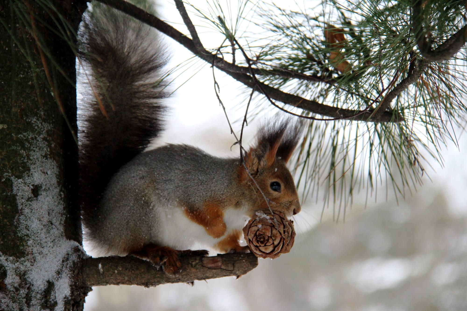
1. Need depth of the squirrel at (164, 173) from the camera. A rough figure will do. Tell me briefly.
That's 461 millimetres.
2. Give your best guess for how wide the squirrel at (164, 173) is. A rough figure will do. Tell me briefly.
Around 207 millimetres across.
3. Jaw opening for the pine cone at (269, 235)? A rough figure will do. Tell me briefly.
Around 41 millimetres across.
4. What's the depth of the pine cone at (269, 235) in this frame? A rough figure will do. Tell me briefly.
I'd estimate 401 millimetres.
